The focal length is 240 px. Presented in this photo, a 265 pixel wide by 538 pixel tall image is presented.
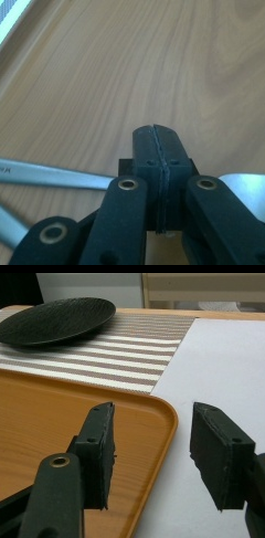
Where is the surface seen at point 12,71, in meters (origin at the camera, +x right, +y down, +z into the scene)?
(-0.074, -0.038, 0.145)

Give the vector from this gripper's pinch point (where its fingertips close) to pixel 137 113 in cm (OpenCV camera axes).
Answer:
(-0.5, -1.6, 0.9)

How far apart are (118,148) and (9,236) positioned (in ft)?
0.209

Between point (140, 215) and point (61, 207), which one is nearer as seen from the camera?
point (140, 215)

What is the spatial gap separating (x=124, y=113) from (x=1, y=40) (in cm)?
10.8

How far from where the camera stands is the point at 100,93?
0.130 m

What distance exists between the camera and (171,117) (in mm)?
118

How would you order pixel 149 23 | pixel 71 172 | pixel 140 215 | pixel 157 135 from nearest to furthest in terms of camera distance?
pixel 140 215, pixel 157 135, pixel 71 172, pixel 149 23

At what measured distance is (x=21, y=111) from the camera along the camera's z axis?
13.5cm

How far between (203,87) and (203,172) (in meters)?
0.043

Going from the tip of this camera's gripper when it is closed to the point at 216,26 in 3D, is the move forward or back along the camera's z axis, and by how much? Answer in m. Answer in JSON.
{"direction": "forward", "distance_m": 0.020}

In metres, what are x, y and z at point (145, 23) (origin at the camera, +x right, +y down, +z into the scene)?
(0.007, -0.065, 0.142)

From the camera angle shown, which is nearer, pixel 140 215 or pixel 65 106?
pixel 140 215

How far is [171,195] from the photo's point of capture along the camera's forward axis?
3.02 inches

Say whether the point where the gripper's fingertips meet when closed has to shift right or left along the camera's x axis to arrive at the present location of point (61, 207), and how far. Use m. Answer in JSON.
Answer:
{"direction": "left", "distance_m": 0.041}

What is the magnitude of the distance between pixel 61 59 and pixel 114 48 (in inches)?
1.30

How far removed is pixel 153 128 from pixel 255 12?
0.090m

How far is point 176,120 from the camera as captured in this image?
0.117 metres

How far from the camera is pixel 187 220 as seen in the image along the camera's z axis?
0.074 metres

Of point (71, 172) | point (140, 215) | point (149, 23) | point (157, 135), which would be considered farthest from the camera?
point (149, 23)

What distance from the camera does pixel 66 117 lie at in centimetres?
12.8

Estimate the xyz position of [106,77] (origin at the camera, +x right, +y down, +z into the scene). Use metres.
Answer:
(-0.015, -0.030, 0.133)

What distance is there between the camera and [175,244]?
84 millimetres

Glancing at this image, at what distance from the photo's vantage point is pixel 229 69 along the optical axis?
0.122 m

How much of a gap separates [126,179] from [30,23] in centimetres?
13.2

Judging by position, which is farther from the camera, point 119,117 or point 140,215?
point 119,117

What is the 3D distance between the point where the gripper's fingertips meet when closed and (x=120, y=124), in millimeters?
19
